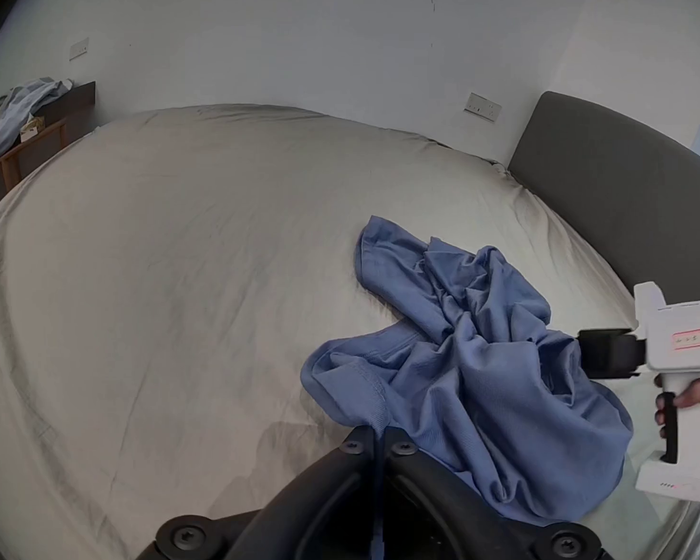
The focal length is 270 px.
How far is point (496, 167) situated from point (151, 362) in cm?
143.1

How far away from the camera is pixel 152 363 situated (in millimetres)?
177

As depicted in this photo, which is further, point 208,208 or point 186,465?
point 208,208

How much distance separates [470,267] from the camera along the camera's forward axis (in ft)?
1.007

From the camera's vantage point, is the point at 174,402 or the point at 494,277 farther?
the point at 494,277

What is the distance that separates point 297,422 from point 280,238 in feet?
0.726

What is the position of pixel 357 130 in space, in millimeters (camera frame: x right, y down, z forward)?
(14, -554, 917)

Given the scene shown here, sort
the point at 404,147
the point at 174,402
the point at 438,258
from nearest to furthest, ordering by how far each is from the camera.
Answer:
the point at 174,402 < the point at 438,258 < the point at 404,147

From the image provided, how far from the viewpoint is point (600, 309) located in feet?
1.275

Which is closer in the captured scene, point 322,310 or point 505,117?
point 322,310

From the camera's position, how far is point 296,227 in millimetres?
352

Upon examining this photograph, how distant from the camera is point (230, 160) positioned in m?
0.500

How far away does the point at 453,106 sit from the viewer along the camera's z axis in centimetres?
104.2

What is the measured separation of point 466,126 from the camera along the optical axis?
1.099 metres

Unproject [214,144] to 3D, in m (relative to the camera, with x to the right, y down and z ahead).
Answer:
(-0.337, -0.336, 0.573)

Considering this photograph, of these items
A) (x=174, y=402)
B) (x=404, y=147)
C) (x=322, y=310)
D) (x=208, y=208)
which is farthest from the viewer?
(x=404, y=147)

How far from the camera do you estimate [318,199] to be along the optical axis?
1.395 feet

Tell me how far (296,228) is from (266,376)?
8.24 inches

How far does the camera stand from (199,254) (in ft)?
0.918

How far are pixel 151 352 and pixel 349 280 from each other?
0.208 m

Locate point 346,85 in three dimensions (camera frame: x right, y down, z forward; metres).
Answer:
(-0.039, -0.849, 0.999)

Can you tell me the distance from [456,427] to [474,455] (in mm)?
22

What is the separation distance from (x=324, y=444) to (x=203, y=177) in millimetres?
467
